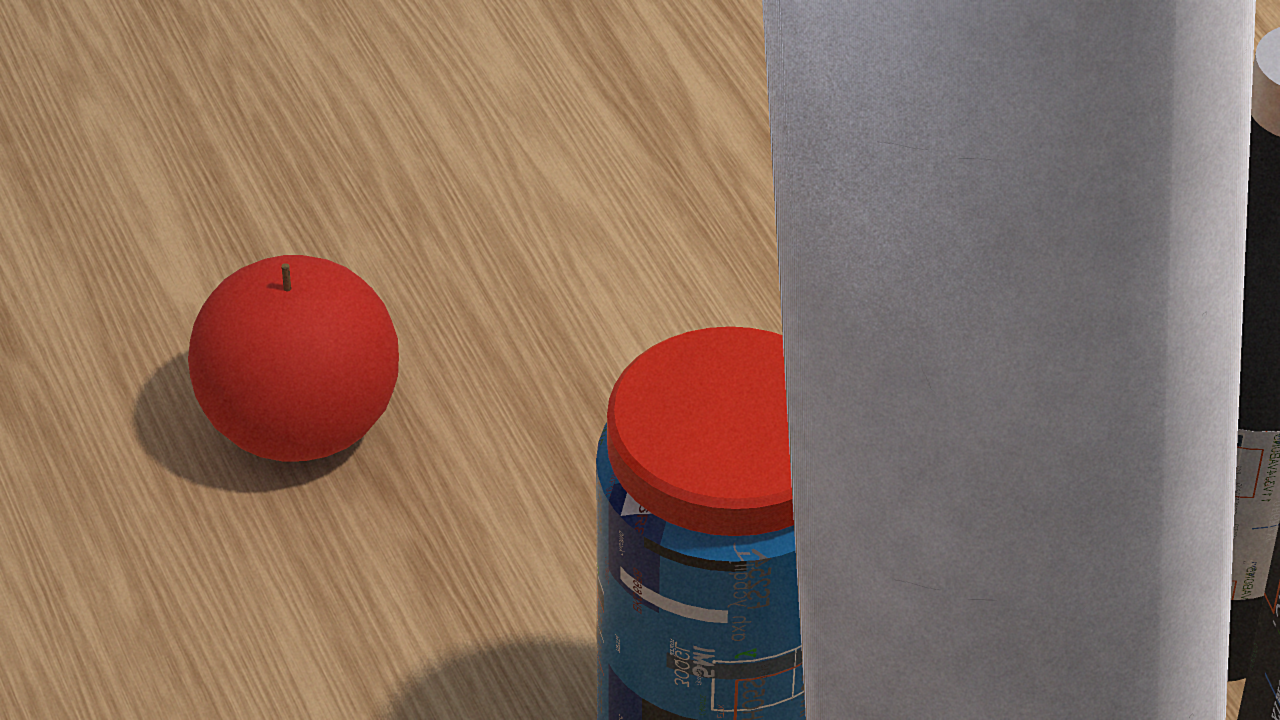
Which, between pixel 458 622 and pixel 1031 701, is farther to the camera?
pixel 458 622

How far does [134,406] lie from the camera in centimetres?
113.6

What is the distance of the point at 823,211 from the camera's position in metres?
0.469

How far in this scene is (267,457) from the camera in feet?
3.614

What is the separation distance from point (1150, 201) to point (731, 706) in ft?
1.702

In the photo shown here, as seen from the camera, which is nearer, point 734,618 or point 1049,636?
point 1049,636

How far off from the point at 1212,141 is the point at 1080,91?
0.029m

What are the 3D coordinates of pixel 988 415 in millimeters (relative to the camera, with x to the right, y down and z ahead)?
(49, 8, 473)

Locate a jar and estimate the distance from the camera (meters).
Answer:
[698, 535], 0.914 meters

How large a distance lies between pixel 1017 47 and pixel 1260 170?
1.660ft

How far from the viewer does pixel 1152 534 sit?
49.2 centimetres

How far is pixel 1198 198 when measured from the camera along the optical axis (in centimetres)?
46.2

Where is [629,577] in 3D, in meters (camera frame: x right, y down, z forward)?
(-0.003, 0.061, 0.938)

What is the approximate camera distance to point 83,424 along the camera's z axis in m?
1.130

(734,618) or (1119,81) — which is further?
(734,618)

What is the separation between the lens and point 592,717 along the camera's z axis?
104.4cm

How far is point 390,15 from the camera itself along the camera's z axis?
4.207ft

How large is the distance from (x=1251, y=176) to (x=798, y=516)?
17.27 inches
